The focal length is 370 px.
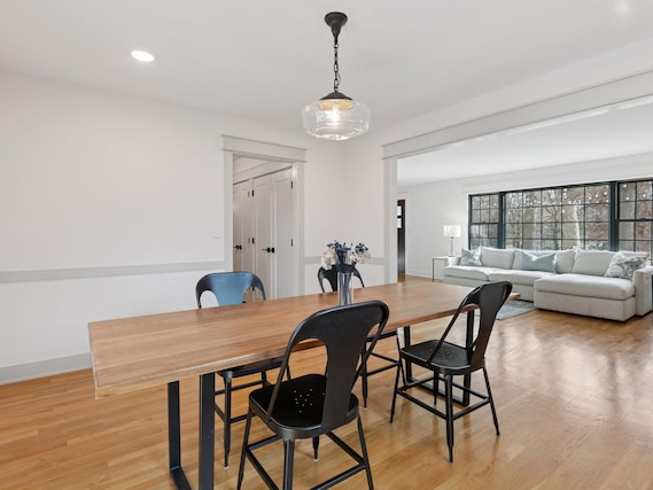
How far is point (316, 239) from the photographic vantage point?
452 centimetres

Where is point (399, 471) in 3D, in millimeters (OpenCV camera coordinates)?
(362, 1112, 1791)

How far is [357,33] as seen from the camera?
225cm

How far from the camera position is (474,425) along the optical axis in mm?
2213

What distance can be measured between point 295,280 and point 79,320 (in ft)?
7.13

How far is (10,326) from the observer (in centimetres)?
288

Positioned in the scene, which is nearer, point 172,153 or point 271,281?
point 172,153

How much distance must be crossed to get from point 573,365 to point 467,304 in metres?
2.08

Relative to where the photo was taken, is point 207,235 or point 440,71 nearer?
point 440,71

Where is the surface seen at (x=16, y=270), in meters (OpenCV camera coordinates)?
(-2.41, 0.20, 2.88)

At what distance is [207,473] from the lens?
140 centimetres

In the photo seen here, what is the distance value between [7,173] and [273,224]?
283 centimetres

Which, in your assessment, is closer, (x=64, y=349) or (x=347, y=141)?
(x=64, y=349)

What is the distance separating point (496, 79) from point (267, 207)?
130 inches

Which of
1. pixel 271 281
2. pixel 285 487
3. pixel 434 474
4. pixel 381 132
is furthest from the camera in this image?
pixel 271 281

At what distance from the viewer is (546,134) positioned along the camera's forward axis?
452 centimetres

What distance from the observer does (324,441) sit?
205 centimetres

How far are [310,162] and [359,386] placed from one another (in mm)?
2706

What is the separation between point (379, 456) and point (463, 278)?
5.37 meters

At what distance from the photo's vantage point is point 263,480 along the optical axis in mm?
1585

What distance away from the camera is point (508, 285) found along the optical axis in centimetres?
201

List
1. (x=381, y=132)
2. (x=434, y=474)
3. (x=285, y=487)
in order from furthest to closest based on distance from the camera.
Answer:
(x=381, y=132)
(x=434, y=474)
(x=285, y=487)

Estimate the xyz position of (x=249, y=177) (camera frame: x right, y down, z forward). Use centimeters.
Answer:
(-123, -109, 589)
